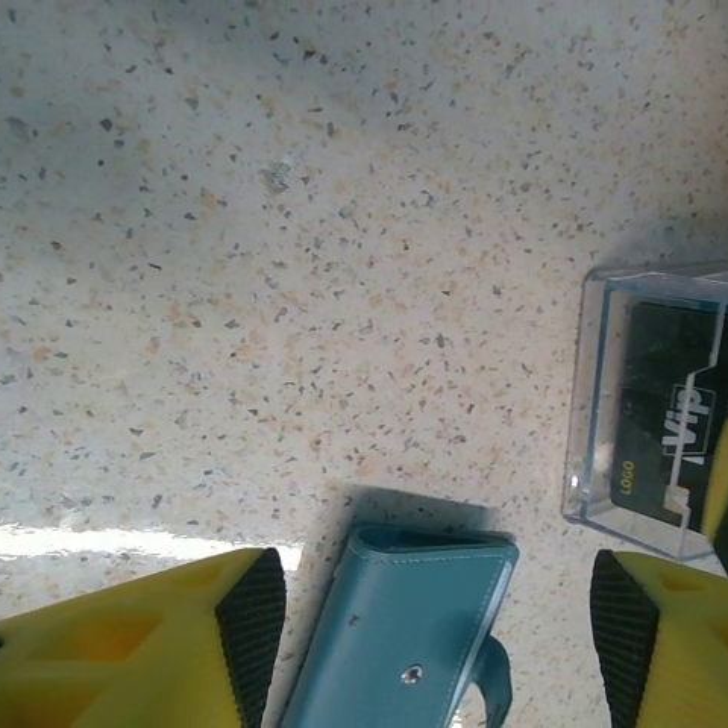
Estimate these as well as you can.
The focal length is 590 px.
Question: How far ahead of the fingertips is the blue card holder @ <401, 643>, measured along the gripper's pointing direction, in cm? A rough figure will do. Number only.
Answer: 7

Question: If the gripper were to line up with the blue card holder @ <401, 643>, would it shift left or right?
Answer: left

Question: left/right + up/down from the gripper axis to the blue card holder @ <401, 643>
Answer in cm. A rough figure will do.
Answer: left 1, down 10

